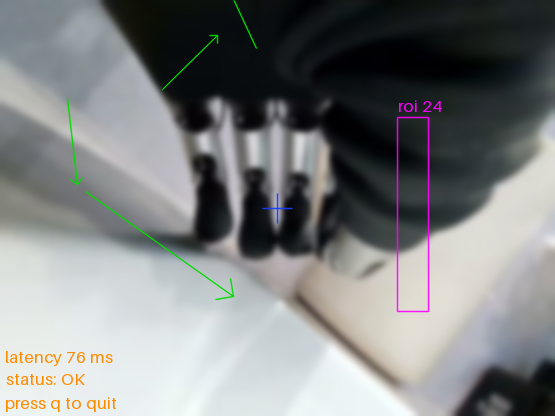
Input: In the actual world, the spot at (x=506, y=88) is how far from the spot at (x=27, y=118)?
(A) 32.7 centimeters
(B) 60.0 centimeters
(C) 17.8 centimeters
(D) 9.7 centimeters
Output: C
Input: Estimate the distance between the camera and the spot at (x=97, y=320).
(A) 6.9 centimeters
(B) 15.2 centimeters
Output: A
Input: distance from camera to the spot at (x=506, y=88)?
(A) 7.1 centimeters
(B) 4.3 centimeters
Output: B
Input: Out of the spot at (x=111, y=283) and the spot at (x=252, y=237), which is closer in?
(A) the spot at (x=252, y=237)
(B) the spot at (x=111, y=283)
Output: B
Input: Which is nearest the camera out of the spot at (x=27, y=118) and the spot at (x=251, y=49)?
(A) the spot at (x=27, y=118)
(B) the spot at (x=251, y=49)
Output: B
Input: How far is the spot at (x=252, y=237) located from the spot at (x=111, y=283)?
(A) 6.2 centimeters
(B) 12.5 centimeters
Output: A
